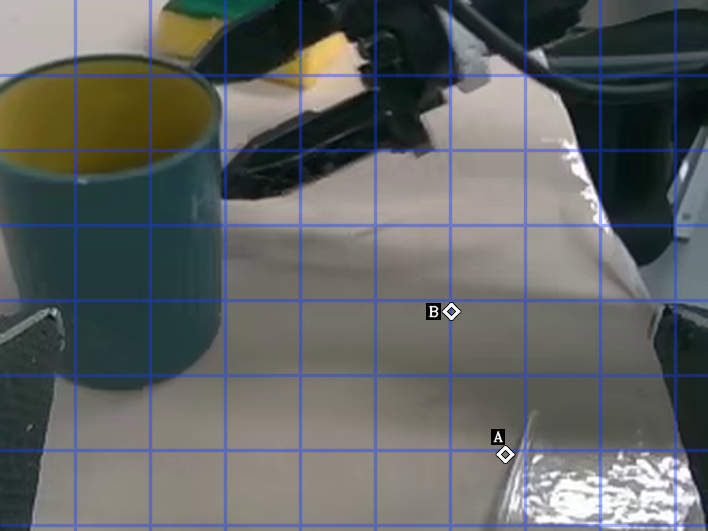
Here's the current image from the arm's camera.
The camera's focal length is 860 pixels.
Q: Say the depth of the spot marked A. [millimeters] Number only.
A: 287
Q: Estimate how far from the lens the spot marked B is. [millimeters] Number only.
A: 341
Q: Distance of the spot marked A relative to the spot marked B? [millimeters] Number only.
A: 71
